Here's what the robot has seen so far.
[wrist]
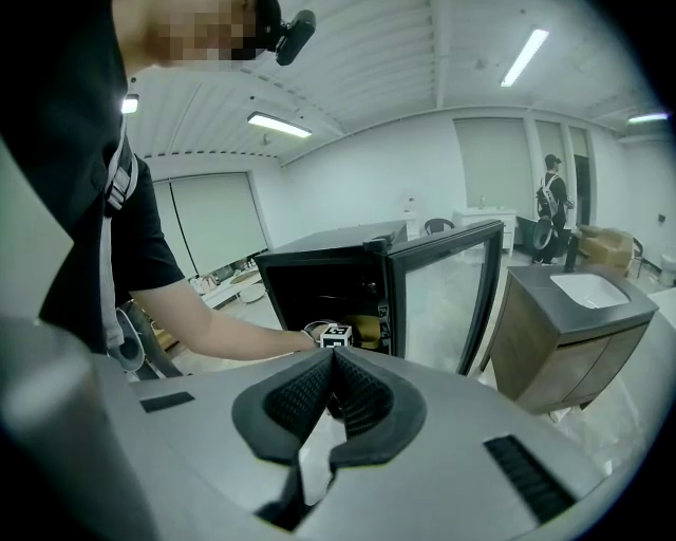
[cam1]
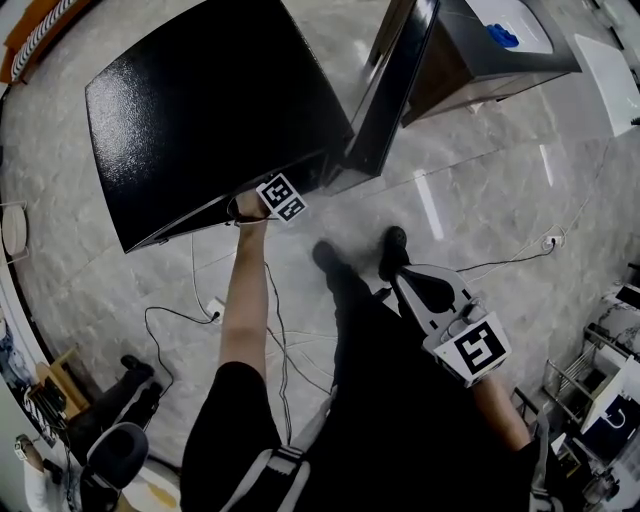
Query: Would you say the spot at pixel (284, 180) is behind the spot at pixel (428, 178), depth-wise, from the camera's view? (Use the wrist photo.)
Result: Yes
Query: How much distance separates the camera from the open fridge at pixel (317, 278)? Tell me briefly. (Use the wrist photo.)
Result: I'd estimate 0.51 meters.
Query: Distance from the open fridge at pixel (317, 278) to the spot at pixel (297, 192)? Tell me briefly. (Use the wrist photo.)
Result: That's roughly 4.28 meters.
